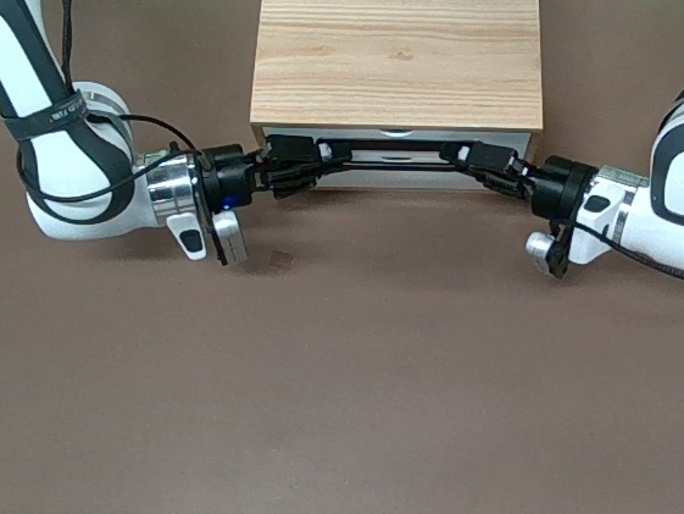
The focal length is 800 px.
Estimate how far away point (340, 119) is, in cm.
94.4
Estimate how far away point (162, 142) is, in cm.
117.1
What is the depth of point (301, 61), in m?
0.96
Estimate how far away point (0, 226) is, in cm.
112.9
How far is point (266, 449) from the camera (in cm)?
102.6
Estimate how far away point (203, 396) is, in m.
1.05
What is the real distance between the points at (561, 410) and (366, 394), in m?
0.26
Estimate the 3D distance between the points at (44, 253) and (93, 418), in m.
0.25
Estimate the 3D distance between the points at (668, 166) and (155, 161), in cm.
55.8
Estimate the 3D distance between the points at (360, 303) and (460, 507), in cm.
29.5
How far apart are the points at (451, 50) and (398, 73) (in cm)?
7.2
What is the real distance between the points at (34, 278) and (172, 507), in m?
0.37
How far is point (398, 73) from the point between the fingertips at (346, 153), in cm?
11.4
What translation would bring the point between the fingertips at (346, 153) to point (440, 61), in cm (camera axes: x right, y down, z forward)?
11.5, -11.0, -1.2
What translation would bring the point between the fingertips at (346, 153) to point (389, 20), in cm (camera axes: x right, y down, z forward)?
5.2, -16.5, 0.5
